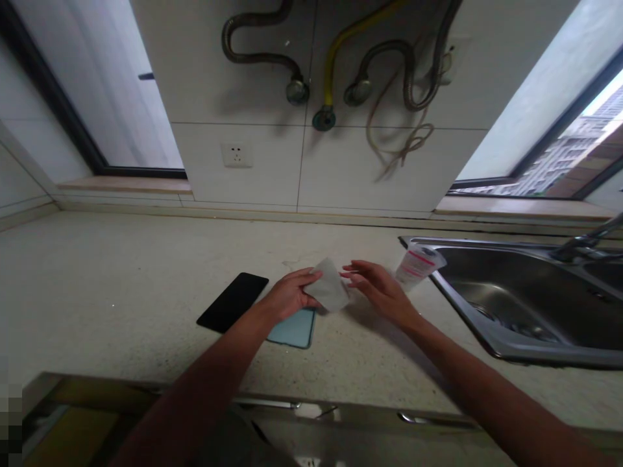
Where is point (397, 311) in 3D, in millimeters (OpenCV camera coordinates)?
(120, 150, 311)

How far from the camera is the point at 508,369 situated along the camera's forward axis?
1.162 feet

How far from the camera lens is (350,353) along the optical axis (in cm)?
33.2

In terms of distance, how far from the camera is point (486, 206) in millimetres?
832

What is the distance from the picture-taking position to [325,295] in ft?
1.17

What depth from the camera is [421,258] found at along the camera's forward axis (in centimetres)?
41.5

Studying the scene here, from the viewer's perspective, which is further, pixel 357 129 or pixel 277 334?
pixel 357 129

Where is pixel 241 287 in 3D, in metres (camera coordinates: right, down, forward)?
(-0.151, 0.155, 0.414)

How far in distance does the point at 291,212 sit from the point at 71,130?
902 millimetres

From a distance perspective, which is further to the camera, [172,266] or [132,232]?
[132,232]

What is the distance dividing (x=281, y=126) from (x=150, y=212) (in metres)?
0.62

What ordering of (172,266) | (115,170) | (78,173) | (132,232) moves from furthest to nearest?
(115,170) → (78,173) → (132,232) → (172,266)

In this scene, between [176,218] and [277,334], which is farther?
[176,218]

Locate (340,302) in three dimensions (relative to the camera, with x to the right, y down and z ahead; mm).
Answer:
(47, 159, 358)

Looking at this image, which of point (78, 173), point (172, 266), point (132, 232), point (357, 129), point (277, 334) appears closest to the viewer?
point (277, 334)

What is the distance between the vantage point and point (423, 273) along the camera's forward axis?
0.42m

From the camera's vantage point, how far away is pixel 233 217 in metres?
0.72

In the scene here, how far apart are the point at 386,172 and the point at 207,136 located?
52.4 centimetres

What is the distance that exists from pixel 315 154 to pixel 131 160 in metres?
0.91

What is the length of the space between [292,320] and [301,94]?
618 millimetres

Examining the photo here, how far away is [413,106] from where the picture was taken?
0.46m

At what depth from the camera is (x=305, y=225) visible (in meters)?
0.72

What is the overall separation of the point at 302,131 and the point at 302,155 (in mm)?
77
